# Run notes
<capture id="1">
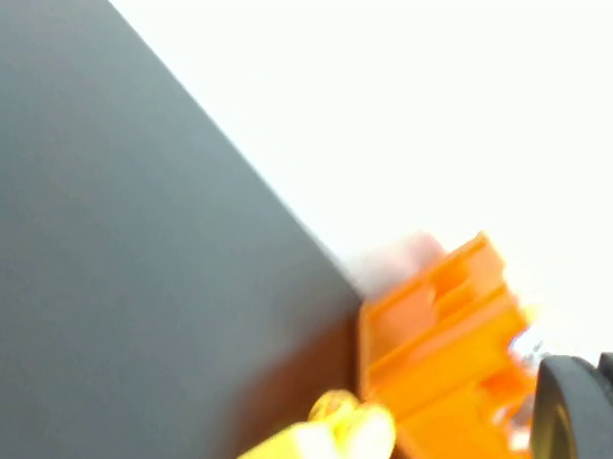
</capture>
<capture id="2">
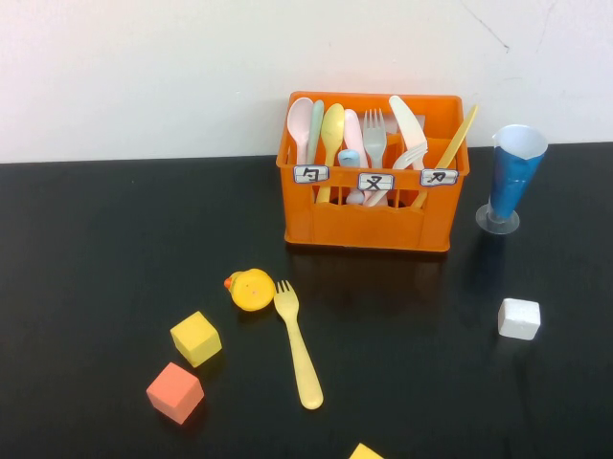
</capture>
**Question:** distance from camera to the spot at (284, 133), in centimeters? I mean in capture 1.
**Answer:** 57.5 cm

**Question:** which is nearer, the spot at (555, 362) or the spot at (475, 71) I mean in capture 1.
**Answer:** the spot at (555, 362)

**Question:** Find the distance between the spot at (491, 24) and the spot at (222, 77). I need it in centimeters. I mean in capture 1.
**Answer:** 21.7 cm

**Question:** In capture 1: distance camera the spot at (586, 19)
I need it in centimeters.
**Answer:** 52.8 cm

